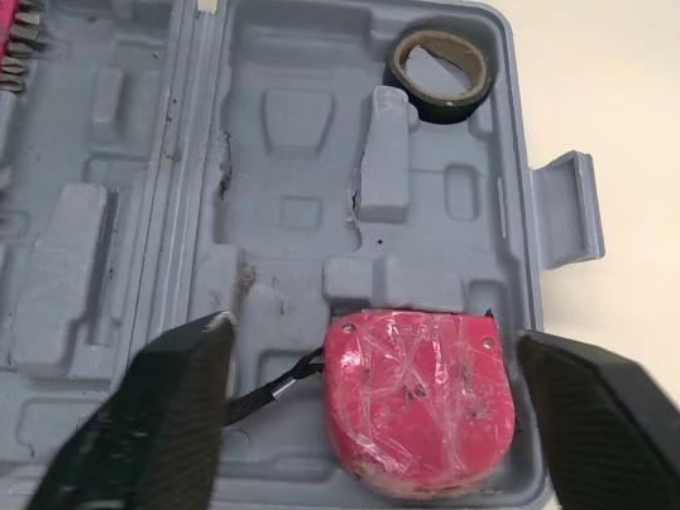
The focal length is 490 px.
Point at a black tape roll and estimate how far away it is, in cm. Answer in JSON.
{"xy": [443, 75], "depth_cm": 20.4}
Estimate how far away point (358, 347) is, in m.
0.15
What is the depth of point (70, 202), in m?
0.16
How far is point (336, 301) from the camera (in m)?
0.17
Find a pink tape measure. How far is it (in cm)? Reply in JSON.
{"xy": [421, 402], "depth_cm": 14.4}
